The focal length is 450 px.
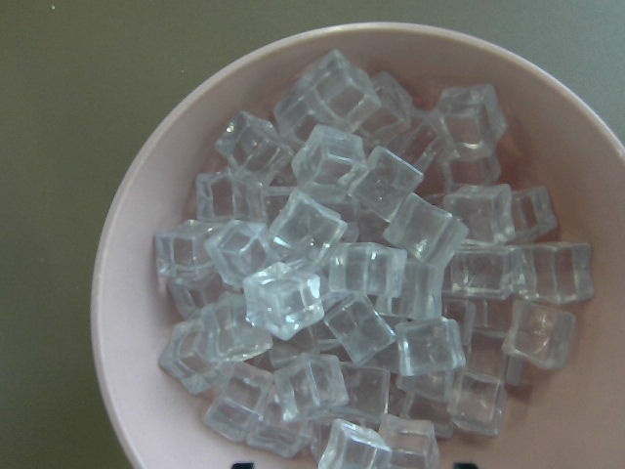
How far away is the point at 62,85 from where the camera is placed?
0.279 metres

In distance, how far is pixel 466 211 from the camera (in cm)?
18.9

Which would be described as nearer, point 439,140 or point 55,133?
point 439,140

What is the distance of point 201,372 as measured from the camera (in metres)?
0.191

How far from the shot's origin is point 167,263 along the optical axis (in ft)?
0.631

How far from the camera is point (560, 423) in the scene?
0.610ft

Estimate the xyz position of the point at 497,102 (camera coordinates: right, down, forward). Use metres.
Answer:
(0.073, -0.052, 0.181)

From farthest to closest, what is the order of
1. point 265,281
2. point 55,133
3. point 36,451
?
point 55,133, point 36,451, point 265,281

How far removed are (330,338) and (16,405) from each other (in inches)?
7.59

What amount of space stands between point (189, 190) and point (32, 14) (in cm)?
19.4

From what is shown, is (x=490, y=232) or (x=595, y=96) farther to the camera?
(x=595, y=96)

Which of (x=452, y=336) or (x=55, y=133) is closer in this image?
(x=452, y=336)

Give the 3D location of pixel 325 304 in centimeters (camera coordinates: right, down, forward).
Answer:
(0.5, 2.9, 18.5)

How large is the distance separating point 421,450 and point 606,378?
0.080 m

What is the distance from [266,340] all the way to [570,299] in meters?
0.127

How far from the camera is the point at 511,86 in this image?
0.172 metres

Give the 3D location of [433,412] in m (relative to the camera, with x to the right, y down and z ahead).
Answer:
(0.054, 0.081, 0.203)

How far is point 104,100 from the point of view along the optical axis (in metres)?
0.276

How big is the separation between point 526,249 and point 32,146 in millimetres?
281

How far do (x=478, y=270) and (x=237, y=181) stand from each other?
10.8 cm

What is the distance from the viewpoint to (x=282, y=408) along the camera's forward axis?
7.58 inches

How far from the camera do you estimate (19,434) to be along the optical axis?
0.251 metres

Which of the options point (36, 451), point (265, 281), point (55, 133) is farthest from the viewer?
point (55, 133)
